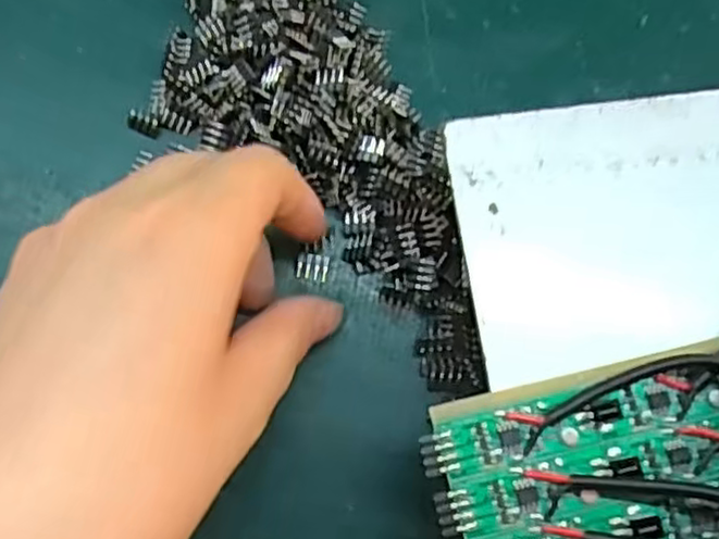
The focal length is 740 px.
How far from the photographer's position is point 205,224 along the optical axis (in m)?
0.15

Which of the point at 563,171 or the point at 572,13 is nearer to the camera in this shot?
the point at 563,171

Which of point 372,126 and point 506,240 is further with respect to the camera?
point 372,126

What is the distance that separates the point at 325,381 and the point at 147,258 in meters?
0.08

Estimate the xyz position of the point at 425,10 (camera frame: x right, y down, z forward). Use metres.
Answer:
(0.022, -0.086, 0.246)

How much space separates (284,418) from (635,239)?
0.10 metres

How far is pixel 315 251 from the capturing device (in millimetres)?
222

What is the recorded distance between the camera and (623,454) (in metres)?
0.18

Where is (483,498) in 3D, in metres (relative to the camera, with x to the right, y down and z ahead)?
(0.029, 0.053, 0.174)

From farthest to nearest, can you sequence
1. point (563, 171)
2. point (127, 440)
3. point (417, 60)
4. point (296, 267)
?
point (417, 60), point (296, 267), point (563, 171), point (127, 440)

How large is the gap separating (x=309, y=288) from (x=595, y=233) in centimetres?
8.0

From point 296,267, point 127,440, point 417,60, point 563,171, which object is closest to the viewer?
point 127,440

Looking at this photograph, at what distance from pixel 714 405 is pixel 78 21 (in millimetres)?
217

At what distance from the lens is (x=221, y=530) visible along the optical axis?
19.8 cm

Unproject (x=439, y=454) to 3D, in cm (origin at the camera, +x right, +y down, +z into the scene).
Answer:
(1.9, 4.3, 17.5)

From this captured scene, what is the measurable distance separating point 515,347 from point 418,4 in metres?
0.12

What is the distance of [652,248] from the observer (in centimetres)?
19.3

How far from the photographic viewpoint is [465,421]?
17.8 cm

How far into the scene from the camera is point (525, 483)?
175 millimetres

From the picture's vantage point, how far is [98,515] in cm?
12.9

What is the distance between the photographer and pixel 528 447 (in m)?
0.18

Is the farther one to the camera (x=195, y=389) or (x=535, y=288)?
(x=535, y=288)

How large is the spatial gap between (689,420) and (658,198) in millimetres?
57
